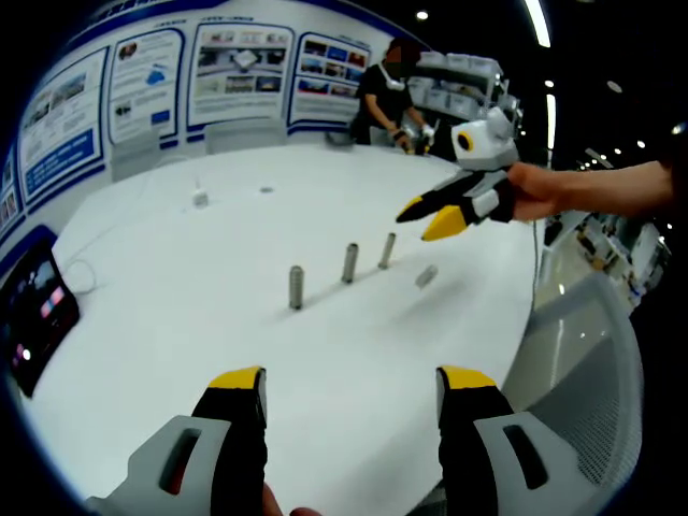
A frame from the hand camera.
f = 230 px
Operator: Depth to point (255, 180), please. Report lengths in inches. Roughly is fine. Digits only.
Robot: 22
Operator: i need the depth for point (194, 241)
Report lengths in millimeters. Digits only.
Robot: 321
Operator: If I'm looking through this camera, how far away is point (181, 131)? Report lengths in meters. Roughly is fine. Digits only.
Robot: 1.31
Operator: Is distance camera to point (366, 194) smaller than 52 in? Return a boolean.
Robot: true
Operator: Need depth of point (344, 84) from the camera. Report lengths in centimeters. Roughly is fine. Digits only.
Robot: 200
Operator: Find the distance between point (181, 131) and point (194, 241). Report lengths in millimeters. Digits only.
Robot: 1875
